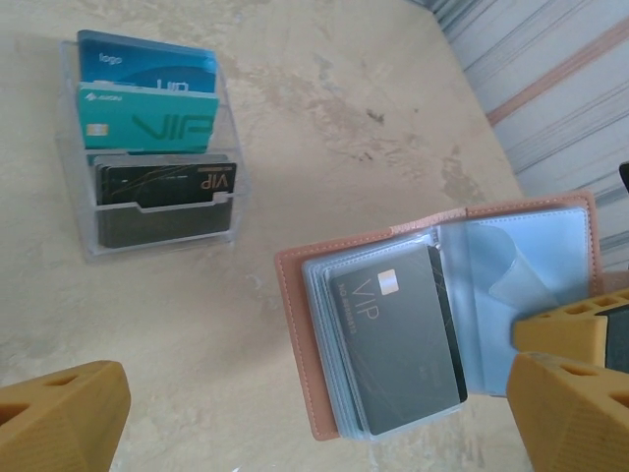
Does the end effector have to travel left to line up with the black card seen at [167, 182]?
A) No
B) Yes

B)

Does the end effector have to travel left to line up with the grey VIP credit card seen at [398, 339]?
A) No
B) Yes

A)

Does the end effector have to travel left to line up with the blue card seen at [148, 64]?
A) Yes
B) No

A)

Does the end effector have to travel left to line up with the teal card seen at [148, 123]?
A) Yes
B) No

A)

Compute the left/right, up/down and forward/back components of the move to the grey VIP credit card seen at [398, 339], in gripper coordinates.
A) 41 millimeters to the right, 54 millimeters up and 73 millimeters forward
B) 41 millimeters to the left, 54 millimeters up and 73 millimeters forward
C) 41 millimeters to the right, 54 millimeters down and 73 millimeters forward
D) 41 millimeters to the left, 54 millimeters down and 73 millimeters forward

C)

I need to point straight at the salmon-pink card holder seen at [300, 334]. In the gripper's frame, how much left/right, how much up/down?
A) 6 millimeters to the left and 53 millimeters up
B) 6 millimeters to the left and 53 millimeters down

B)

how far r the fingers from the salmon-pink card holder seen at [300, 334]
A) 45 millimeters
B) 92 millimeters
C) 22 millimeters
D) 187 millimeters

B)

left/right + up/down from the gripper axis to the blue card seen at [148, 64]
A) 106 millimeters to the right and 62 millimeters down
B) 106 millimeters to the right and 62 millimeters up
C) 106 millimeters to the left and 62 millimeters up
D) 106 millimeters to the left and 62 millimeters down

C)

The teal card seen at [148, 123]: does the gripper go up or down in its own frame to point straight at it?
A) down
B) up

B)

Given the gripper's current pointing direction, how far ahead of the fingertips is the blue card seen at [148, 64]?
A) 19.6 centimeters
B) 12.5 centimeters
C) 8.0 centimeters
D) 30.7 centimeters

A)

